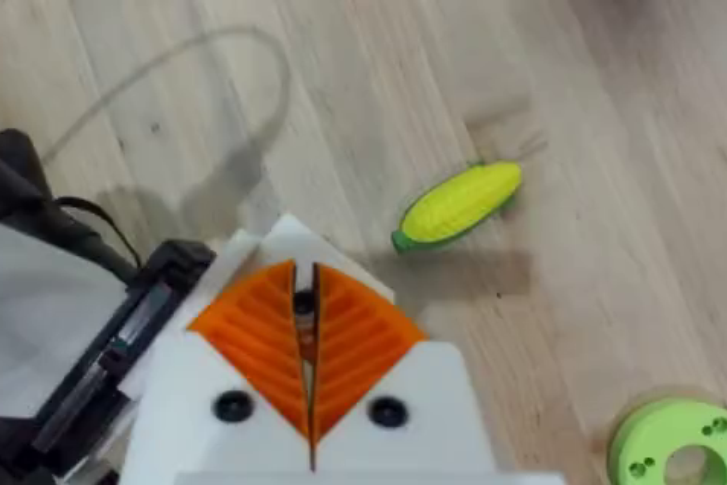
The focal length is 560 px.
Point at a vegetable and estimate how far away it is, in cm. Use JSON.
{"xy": [461, 205], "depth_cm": 34.8}
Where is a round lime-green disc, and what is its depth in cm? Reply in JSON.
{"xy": [677, 467], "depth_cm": 36.6}
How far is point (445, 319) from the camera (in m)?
0.378
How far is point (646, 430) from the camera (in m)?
0.349
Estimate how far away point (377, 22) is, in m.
0.381
